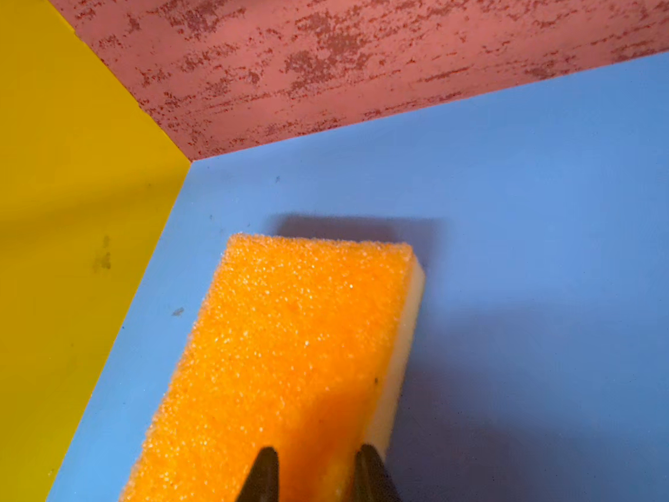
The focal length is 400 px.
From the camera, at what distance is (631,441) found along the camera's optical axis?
9.4cm

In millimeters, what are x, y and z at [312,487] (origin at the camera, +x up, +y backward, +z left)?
(-52, -93, 6)

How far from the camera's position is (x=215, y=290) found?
139 millimetres

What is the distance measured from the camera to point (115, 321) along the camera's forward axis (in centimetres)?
17.9

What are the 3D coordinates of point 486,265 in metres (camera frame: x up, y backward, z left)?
(-0.004, -0.129, -0.047)

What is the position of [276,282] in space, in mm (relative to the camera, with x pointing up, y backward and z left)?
(-9, -129, 19)

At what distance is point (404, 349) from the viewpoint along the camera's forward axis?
118 millimetres

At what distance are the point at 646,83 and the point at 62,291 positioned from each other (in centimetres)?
22.8

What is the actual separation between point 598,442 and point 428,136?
0.369 feet

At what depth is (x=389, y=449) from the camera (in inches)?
4.43

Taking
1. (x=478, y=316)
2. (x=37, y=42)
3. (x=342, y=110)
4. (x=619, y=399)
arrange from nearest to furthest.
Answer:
(x=619, y=399) → (x=478, y=316) → (x=37, y=42) → (x=342, y=110)

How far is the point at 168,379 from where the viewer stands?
0.155m

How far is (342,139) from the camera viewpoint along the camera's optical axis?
186 mm

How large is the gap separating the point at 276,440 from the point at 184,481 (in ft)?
0.097

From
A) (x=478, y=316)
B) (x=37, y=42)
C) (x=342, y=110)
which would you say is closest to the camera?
(x=478, y=316)

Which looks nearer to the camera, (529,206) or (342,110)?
(529,206)

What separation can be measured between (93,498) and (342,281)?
120mm

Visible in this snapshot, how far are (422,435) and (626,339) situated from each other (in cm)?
5.5

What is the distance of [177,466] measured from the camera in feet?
0.362

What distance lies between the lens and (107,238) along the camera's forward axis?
17.8 cm

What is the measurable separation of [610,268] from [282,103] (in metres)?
0.289

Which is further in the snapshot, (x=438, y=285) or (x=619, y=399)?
(x=438, y=285)

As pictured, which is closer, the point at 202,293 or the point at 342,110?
the point at 202,293
